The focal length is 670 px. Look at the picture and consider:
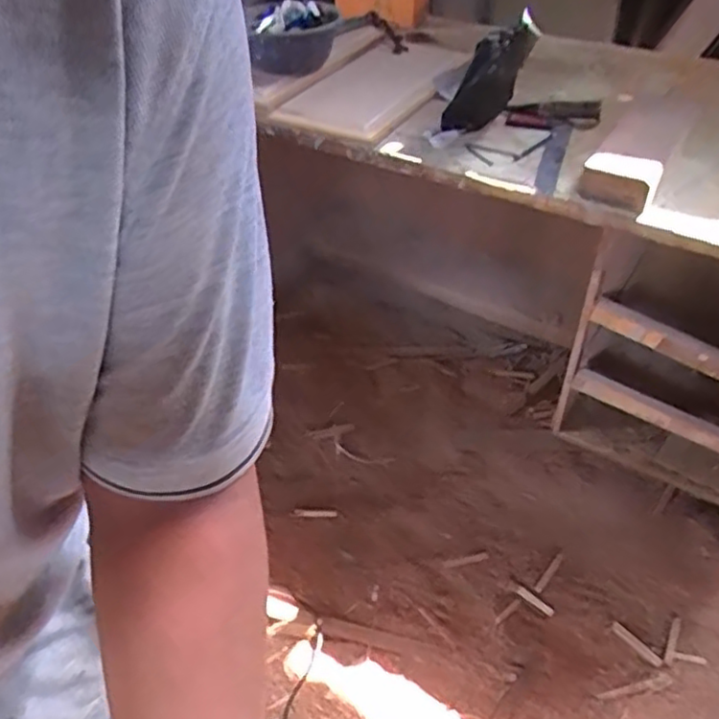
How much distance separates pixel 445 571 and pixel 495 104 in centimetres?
97.3

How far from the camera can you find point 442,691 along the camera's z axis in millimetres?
1266

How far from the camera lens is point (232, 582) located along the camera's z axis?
1.127ft

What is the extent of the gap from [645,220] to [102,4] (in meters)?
1.100

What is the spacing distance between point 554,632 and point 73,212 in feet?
4.555

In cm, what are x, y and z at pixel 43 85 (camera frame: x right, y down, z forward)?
(-9.3, -8.0, 19.8)

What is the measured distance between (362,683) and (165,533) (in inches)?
42.69

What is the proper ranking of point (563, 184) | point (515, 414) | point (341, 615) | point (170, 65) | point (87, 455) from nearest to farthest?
point (170, 65) < point (87, 455) < point (563, 184) < point (341, 615) < point (515, 414)

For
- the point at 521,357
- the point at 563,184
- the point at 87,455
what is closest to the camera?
the point at 87,455

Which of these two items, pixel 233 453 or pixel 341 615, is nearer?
pixel 233 453

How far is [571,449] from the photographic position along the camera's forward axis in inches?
67.09

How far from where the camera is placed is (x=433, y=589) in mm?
1421

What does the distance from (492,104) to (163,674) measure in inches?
50.61

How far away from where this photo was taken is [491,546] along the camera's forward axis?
1518 millimetres

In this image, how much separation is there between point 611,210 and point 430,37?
1057mm

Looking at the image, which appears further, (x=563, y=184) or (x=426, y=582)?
(x=426, y=582)

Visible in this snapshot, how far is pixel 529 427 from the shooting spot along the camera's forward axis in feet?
5.822

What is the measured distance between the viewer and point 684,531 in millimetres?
1543

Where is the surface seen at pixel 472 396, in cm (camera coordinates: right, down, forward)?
(31.8, 10.4, 190.4)

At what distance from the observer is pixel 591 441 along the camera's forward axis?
1590mm

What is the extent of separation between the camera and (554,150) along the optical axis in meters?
1.306

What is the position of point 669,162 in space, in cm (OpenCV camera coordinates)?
(58.1, -36.9, 126.3)

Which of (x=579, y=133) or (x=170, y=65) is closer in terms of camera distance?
(x=170, y=65)
